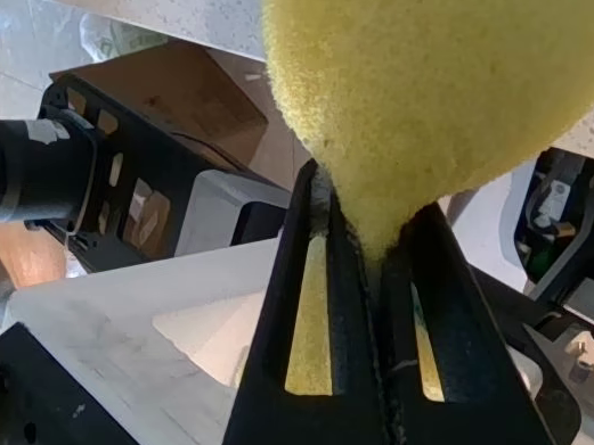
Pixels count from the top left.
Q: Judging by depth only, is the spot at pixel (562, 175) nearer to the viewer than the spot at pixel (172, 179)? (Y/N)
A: N
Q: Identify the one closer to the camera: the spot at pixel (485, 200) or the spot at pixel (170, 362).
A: spot at pixel (170, 362)
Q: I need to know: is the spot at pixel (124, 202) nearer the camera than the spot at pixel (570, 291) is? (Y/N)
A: Y
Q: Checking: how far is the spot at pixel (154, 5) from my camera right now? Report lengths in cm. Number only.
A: 50
